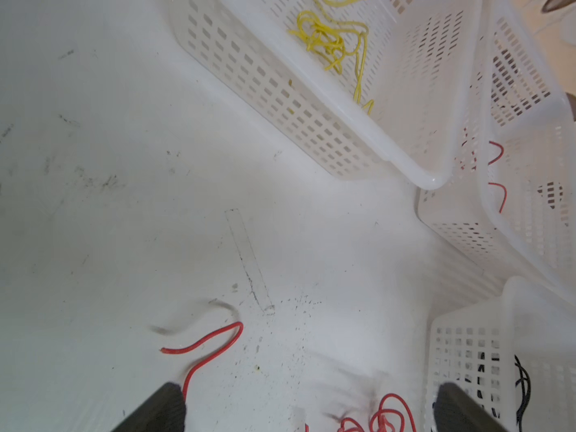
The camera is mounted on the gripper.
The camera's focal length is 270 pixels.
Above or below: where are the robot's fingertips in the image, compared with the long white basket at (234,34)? Below
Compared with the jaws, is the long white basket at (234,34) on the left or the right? Left
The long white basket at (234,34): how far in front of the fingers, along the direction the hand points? ~0.152 meters
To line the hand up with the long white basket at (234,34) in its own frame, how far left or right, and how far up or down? 0.047 meters to the left, 0.122 meters up
